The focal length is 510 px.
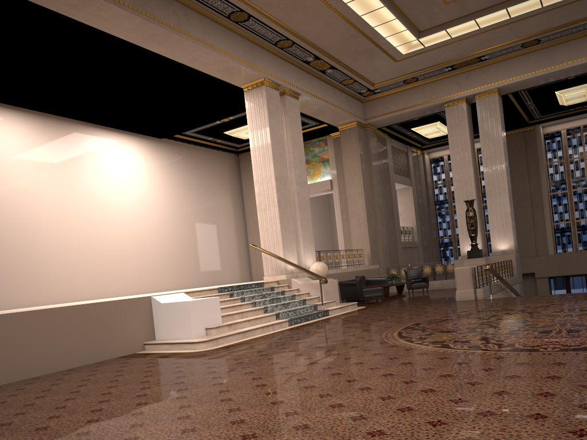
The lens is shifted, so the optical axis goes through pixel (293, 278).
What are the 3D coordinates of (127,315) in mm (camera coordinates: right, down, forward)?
(-2897, 664, 8817)

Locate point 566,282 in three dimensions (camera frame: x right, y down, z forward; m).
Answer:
(11.74, 0.21, 21.71)

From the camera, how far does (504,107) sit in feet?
61.3

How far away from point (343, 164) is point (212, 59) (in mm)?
7765

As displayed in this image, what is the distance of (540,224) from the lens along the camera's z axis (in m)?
22.0

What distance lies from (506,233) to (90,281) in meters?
13.2

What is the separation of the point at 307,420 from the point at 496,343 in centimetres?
328

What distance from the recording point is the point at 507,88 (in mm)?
16480

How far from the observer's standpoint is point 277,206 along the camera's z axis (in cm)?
1350

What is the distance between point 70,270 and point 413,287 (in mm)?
10586

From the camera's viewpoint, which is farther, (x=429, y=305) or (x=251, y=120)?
(x=251, y=120)

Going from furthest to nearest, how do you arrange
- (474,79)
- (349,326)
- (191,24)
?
(474,79) → (191,24) → (349,326)

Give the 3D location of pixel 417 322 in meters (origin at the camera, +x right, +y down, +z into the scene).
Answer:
(2.17, 0.79, 8.86)

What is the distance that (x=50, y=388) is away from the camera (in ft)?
20.5

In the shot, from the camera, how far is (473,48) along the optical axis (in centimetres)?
1540

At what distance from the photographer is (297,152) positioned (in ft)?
47.9

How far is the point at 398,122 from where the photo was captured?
19117mm

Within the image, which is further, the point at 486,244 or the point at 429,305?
the point at 486,244

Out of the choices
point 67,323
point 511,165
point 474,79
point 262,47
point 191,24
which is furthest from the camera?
point 511,165

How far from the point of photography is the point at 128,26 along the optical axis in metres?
10.1

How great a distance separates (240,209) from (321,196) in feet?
24.3

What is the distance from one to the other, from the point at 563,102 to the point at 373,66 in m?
8.09

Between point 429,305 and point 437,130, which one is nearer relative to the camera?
point 429,305
